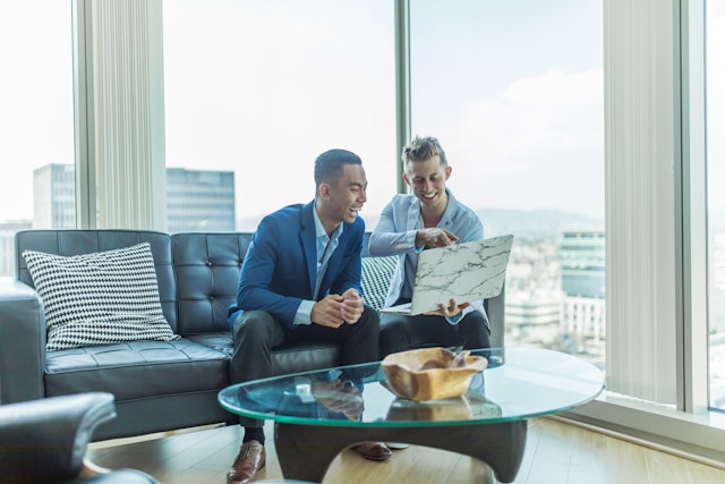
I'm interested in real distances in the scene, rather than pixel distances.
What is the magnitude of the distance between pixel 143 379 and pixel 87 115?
1.60 m

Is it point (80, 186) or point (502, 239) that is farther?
point (80, 186)

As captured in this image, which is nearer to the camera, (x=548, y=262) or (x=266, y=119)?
(x=548, y=262)

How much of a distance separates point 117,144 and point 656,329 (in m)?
2.51

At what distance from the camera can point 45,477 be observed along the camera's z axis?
3.24 feet

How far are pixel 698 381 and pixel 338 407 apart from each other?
62.3 inches

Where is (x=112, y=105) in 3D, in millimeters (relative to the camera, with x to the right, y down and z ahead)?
(-1189, -647, 2977)

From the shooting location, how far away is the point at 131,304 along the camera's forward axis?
2396mm

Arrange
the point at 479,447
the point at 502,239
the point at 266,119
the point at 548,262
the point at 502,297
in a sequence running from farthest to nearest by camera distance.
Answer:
1. the point at 266,119
2. the point at 548,262
3. the point at 502,297
4. the point at 502,239
5. the point at 479,447

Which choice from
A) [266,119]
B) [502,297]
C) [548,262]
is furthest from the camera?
[266,119]

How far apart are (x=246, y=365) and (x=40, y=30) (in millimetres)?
2052

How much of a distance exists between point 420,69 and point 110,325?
234 cm

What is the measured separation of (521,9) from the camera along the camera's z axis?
3104 mm

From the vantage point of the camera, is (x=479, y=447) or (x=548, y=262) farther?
(x=548, y=262)

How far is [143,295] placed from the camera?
245 centimetres

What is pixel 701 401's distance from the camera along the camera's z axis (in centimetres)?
234

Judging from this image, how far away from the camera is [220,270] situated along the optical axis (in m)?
2.76

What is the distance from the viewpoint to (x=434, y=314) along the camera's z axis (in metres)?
2.31

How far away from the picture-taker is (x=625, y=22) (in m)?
2.47

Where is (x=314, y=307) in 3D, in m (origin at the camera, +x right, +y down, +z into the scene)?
(-0.16, 0.22, 2.13)

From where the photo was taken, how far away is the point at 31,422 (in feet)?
3.19

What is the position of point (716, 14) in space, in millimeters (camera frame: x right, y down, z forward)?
(1334, -858, 2355)

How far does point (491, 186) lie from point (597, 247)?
711 mm
